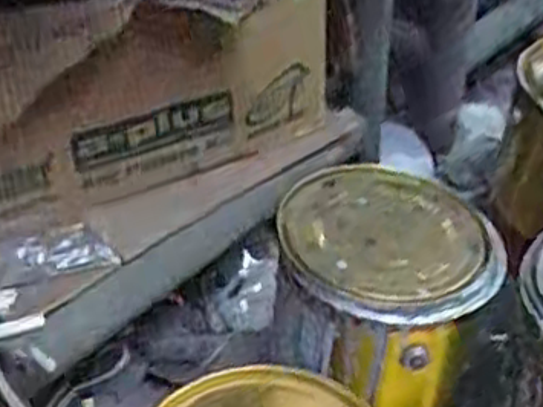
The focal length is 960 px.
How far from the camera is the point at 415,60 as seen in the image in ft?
3.375

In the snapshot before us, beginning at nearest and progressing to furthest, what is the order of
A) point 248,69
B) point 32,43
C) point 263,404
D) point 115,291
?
point 263,404
point 32,43
point 115,291
point 248,69

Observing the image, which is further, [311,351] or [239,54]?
[239,54]

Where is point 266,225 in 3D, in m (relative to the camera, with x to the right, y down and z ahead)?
(-0.004, 0.021, 0.889)

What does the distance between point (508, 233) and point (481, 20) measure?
0.247 metres

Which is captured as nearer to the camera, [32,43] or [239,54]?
[32,43]

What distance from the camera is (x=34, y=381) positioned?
2.205 ft

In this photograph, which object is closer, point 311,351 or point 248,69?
point 311,351

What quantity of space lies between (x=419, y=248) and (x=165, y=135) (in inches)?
9.43

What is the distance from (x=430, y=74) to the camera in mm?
1062

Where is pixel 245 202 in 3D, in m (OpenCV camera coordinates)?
(-0.023, -0.001, 0.834)

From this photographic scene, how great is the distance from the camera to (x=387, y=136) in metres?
0.973

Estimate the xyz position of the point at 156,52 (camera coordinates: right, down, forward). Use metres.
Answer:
(-0.092, -0.120, 0.772)

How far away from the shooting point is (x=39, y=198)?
76.3 centimetres

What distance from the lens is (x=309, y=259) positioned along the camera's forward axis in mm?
673

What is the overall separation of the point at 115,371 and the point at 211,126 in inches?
9.27

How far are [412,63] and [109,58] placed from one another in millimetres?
386

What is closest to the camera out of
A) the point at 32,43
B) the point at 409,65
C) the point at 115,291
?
the point at 32,43

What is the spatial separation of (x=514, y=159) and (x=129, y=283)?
0.416m

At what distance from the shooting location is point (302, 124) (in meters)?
0.879

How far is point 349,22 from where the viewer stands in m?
0.904

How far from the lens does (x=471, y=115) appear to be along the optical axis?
113.9 centimetres

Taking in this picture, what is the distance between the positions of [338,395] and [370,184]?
207 millimetres
